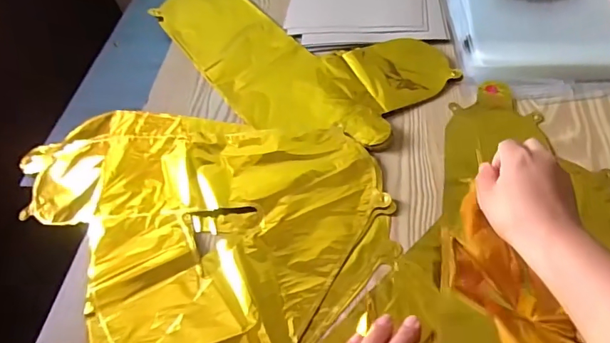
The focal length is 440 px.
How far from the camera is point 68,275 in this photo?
454 millimetres

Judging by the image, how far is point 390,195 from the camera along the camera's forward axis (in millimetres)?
450

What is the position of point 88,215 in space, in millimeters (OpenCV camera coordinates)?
(-222, 45, 497)

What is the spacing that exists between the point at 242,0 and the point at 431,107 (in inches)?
13.76

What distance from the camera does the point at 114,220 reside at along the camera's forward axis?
19.19 inches

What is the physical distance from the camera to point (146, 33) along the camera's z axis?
72.6 cm

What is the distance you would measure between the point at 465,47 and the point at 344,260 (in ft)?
1.06

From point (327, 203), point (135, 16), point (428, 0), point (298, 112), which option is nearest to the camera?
point (327, 203)

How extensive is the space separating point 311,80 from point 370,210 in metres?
0.20

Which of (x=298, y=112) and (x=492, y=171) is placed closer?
(x=492, y=171)

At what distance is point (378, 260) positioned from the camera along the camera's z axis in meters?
0.41

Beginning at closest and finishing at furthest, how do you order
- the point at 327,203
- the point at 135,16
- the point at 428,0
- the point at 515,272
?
the point at 515,272 < the point at 327,203 < the point at 428,0 < the point at 135,16

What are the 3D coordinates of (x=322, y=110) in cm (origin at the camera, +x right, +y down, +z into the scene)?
(2.2, -7.2, 52.3)

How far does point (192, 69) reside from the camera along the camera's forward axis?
1.995ft

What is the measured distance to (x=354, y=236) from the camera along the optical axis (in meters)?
0.43

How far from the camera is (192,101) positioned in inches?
22.62

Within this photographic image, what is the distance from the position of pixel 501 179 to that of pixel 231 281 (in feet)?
0.84

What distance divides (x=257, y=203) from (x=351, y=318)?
15.1 centimetres

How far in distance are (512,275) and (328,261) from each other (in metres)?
0.17

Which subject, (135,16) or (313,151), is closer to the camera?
(313,151)

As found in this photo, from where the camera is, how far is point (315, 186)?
467mm

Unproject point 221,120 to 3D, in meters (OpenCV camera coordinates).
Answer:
(-0.099, -0.063, 0.555)

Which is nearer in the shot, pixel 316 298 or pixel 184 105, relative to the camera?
pixel 316 298
